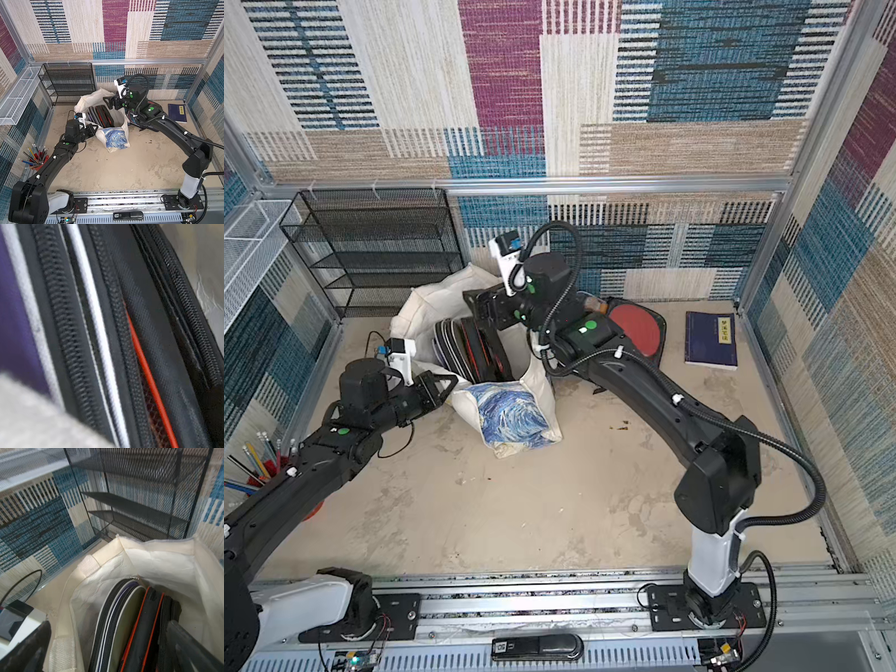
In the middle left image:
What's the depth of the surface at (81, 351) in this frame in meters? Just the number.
0.111
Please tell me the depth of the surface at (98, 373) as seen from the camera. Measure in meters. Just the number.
0.112
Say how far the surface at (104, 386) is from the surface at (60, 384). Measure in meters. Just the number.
0.016
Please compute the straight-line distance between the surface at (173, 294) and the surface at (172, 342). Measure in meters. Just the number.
0.031
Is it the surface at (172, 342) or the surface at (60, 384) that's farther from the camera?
surface at (172, 342)
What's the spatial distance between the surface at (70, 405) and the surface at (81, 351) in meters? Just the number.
0.019
